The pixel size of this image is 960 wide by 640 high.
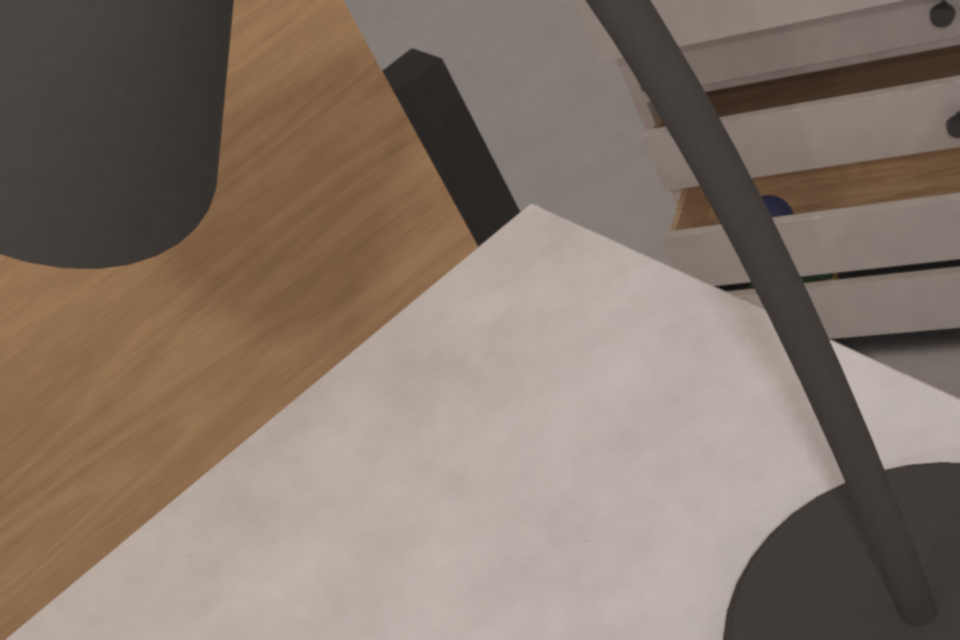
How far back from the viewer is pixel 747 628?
459mm

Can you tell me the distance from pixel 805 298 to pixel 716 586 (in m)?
0.18

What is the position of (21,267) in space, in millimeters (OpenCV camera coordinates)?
(-256, -29, 744)

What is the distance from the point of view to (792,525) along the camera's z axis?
1.584ft

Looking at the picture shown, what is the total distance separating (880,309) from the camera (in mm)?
1647

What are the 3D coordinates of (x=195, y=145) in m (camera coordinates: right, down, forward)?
(-0.072, -0.044, 0.336)

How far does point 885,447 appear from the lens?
514mm

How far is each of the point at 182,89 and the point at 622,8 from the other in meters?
0.11

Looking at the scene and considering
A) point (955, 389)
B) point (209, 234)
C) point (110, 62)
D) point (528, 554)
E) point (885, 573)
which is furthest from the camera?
point (955, 389)

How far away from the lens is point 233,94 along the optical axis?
30.64 inches

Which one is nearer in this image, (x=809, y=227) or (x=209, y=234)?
(x=209, y=234)

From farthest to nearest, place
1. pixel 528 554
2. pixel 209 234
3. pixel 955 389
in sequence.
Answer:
1. pixel 955 389
2. pixel 209 234
3. pixel 528 554

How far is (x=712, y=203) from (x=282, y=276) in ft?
1.76

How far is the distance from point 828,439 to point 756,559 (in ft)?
0.35

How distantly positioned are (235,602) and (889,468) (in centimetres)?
29.2

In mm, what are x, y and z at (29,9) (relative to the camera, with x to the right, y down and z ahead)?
(-99, -68, 294)

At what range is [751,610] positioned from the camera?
1.521 ft

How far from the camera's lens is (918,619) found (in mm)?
430

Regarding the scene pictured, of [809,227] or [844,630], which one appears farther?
[809,227]

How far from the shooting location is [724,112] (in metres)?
1.78

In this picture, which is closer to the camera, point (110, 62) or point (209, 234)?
point (110, 62)

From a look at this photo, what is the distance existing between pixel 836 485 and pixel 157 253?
0.939 feet

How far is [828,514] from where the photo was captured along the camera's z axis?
480mm
